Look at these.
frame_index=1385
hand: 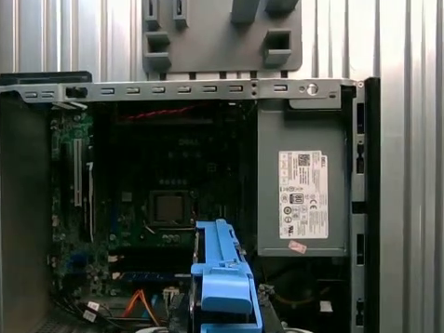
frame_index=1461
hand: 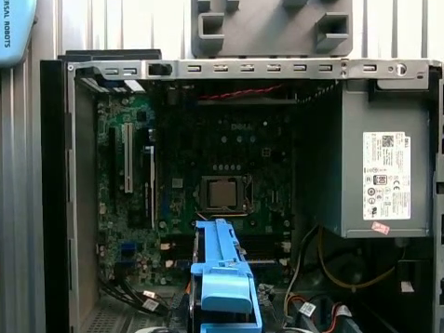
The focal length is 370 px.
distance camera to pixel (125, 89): 0.427 metres
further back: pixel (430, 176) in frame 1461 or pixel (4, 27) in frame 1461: Pixel (4, 27) in frame 1461
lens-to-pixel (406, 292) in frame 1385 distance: 0.493 metres
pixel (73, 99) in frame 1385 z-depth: 0.311 metres
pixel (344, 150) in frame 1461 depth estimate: 0.329 metres
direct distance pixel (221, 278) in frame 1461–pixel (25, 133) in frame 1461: 0.417 metres
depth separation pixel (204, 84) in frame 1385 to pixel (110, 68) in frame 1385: 0.167 metres
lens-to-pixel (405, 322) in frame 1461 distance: 0.384 metres
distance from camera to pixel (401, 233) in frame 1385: 0.491 metres
